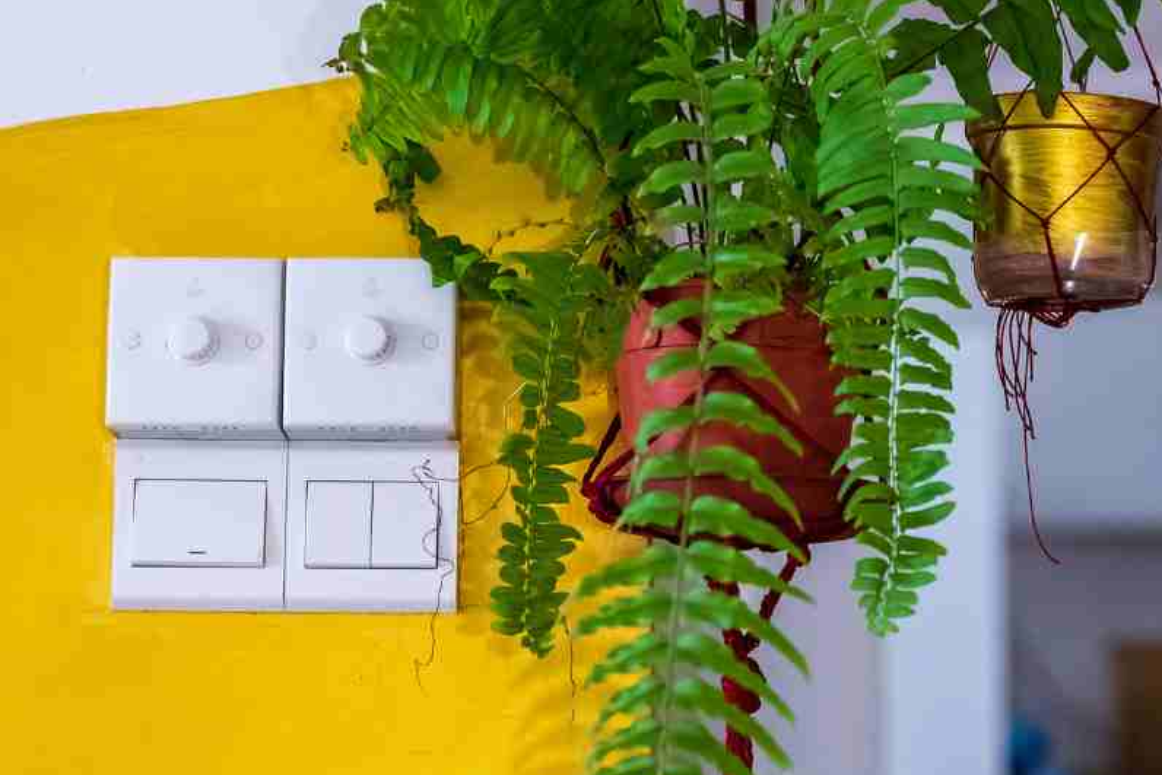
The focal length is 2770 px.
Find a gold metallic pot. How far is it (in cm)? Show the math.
Pixel: (1069, 200)
Edges: (1047, 307), (1092, 95)
Apparent size = sqrt((1092 - 1047)**2 + (307 - 95)**2) = 217 px
True size ~ 10.2 cm
Depth = focal length * true size / apparent size = 2770 * 10.2 / 217 = 130.2 cm
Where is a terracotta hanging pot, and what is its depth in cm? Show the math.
Pixel: (775, 459)
Edges: (618, 361), (835, 459)
Apparent size = sqrt((835 - 618)**2 + (459 - 361)**2) = 238 px
True size ~ 10.6 cm
Depth = focal length * true size / apparent size = 2770 * 10.6 / 238 = 123.4 cm
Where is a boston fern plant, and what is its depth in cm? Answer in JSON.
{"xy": [740, 238], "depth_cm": 124.0}
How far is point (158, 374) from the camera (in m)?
1.363
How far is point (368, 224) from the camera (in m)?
1.405
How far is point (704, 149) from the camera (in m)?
1.201
